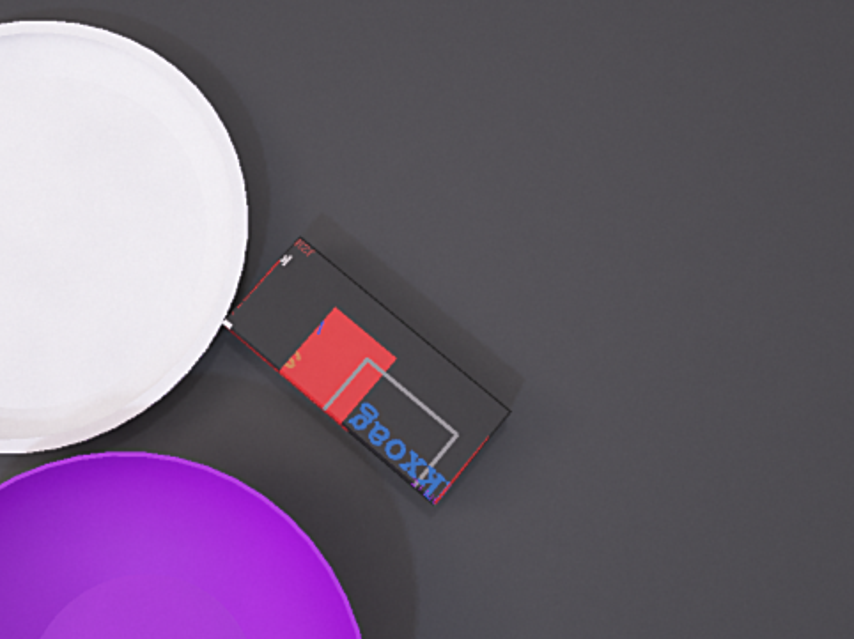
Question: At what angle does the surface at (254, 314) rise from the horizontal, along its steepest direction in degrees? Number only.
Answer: 0

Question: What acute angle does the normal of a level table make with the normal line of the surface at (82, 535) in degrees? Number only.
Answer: 32

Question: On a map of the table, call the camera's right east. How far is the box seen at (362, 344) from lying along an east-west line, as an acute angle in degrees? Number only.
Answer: 40

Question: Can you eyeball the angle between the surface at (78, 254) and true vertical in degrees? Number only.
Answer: 90

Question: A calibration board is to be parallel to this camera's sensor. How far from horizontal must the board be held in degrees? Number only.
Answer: 11

